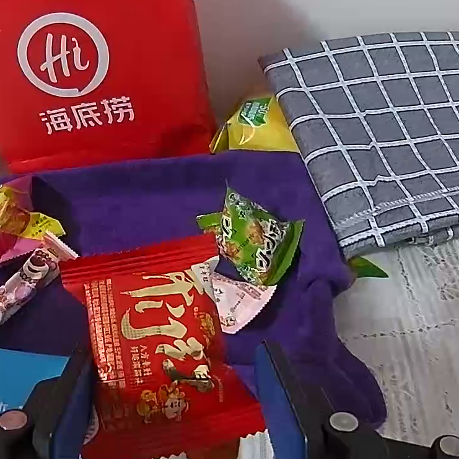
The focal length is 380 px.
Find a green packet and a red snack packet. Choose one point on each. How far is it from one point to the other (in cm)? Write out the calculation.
Green packet: pixel (258, 241), depth ≈ 27.2 cm
Red snack packet: pixel (169, 396), depth ≈ 10.4 cm
Offset in the image plane ≈ 7.7 cm
Depth offset = 27.2 − 10.4 = 16.8 cm
Total distance = √(offset in the image plane² + depth offset²) = √(7.7² + 16.8²) = 18.5 cm
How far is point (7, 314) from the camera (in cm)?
29.4
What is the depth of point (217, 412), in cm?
10.4
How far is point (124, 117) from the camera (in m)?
0.337
